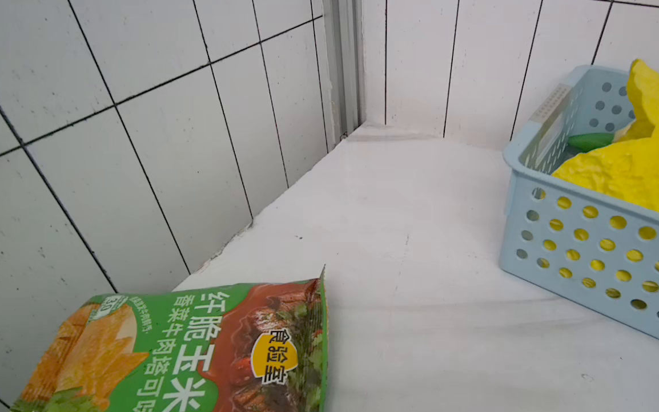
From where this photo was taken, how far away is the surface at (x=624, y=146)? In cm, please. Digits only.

18.5

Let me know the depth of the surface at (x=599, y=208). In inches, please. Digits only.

7.3

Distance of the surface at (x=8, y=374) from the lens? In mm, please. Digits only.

252

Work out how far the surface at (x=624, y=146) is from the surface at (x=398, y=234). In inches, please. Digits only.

6.3

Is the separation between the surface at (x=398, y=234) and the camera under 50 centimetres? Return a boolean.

true

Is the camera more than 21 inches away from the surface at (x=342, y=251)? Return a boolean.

false

